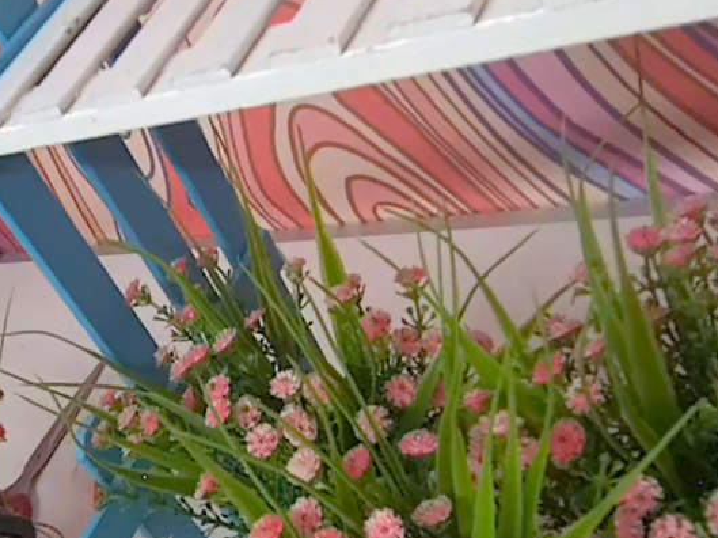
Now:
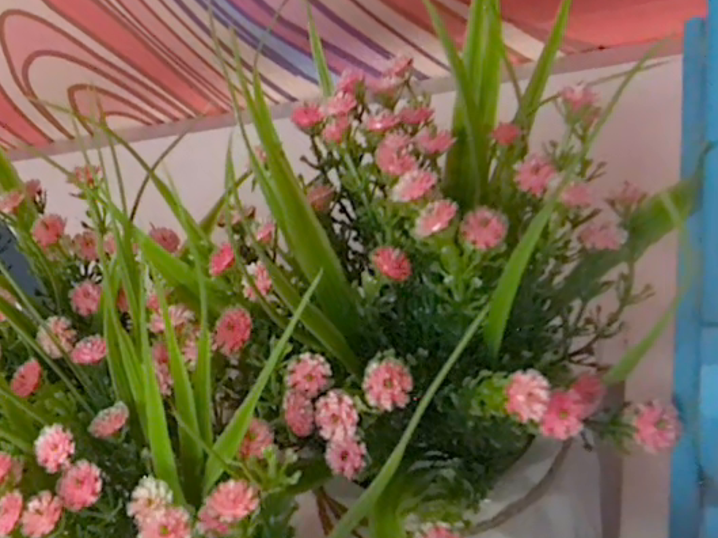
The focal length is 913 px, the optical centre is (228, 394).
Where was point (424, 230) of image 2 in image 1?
out of view
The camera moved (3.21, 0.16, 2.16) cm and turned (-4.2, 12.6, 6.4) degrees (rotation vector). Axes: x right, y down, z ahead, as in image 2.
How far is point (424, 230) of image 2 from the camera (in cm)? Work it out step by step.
Same point in image 1: out of view, so can't triangulate
Depth by eye ≈ 21.2 cm
